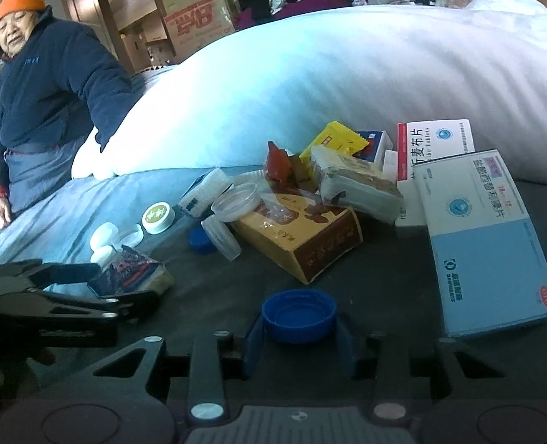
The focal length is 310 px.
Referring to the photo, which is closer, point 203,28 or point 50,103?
point 50,103

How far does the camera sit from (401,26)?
265mm

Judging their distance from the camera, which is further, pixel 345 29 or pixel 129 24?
pixel 129 24

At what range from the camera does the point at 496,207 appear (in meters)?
0.140

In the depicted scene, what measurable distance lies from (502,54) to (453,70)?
0.056m

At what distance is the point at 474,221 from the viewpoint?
0.470 feet

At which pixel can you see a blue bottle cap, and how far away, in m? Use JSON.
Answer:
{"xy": [299, 316], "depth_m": 0.141}

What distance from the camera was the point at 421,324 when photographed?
0.143m

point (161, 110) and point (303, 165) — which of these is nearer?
point (303, 165)

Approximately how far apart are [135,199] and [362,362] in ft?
1.438

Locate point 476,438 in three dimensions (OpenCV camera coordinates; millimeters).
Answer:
(36, 39, 37)

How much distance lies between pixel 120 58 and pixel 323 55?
9.922ft

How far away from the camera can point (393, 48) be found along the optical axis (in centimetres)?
25.8

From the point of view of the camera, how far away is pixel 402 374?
0.065 m

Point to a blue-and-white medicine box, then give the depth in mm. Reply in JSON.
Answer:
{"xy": [485, 243], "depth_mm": 134}

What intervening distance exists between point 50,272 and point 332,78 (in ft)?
1.065

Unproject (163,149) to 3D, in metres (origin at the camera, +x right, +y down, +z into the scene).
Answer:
(-0.186, -0.124, 0.495)

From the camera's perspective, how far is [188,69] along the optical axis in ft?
1.494

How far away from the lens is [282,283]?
0.202m
